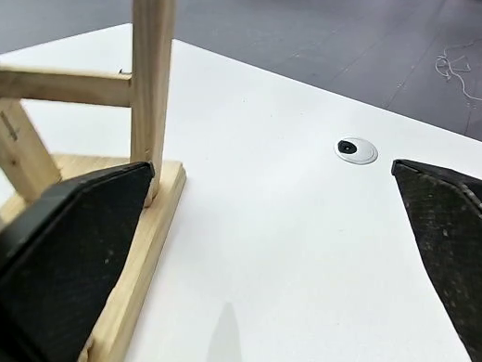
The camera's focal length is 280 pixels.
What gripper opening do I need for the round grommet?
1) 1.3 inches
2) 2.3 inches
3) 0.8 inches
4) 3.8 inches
2

